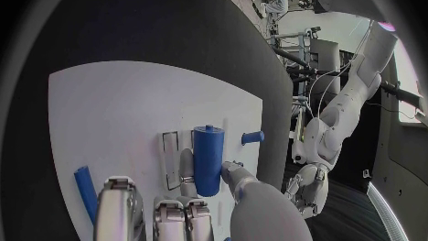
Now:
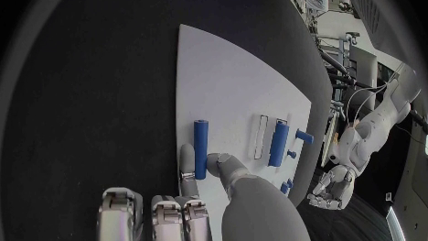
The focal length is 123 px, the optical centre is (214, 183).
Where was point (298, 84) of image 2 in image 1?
[237, 81]
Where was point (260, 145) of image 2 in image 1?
[175, 170]
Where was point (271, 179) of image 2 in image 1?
[214, 201]
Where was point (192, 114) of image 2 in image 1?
[73, 162]
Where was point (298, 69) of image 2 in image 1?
[235, 63]
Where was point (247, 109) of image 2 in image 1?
[145, 132]
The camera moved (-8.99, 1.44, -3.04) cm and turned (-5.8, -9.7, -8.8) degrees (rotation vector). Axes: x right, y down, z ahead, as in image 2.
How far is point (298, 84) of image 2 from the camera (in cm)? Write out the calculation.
Same point in image 1: (237, 81)
Lens distortion: too large to triangulate
Estimated depth ≈ 21.0 cm
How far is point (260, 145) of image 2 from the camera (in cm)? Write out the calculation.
Same point in image 1: (175, 170)
Lens distortion: too large to triangulate
Estimated depth ≈ 17.9 cm
